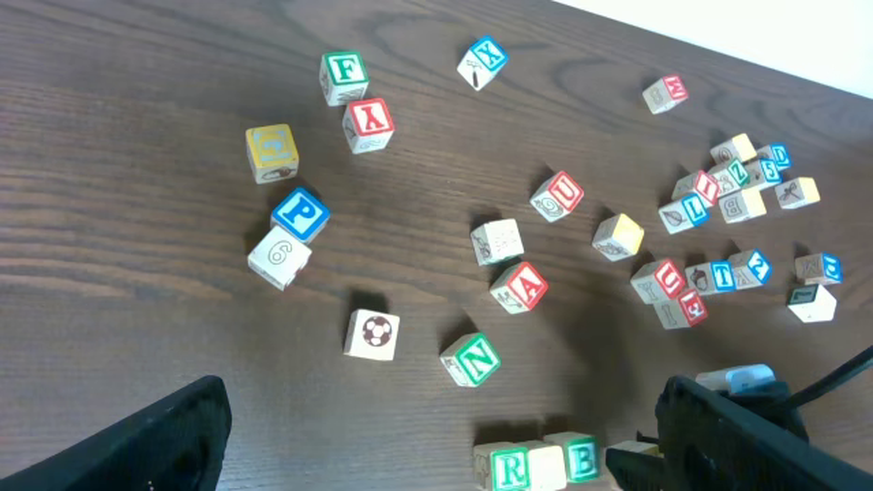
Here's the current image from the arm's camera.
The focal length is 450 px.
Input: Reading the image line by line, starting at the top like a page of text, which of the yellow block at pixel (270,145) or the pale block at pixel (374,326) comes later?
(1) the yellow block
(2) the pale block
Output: 2
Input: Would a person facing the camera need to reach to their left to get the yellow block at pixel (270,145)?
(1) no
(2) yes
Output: 1
